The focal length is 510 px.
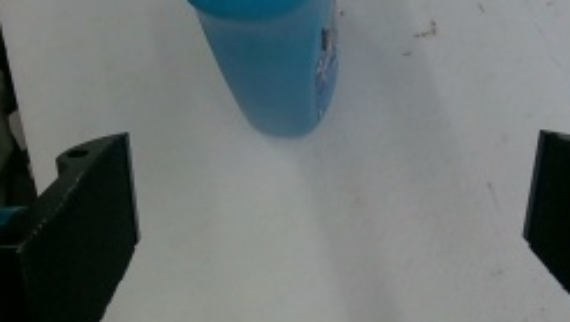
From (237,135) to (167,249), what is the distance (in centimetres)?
7.2

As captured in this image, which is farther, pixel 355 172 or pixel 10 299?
pixel 355 172

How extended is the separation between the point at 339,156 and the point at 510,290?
0.109 metres

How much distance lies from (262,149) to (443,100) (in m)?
0.103

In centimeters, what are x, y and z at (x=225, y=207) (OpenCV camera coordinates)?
(-3.2, 2.5, 27.4)

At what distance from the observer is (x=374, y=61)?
282mm

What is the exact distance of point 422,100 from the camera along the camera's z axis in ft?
0.907

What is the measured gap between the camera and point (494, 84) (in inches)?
10.83

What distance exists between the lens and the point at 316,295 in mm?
263

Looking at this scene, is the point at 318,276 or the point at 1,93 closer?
the point at 318,276

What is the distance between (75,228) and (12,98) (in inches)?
13.52

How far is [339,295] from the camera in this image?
262mm

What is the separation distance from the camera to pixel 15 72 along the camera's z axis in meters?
0.295

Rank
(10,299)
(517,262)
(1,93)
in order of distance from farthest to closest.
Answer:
(1,93) > (517,262) > (10,299)

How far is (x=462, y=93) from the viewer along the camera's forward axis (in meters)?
0.276

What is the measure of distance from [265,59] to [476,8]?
0.177 m

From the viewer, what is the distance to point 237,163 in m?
0.277

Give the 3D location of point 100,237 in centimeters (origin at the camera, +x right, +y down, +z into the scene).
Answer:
(-3.2, 1.3, 8.8)

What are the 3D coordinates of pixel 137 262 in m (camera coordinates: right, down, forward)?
(-0.079, 0.054, 0.272)

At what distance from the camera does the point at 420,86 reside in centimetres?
27.8

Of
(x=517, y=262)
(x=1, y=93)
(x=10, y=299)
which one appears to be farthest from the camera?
(x=1, y=93)
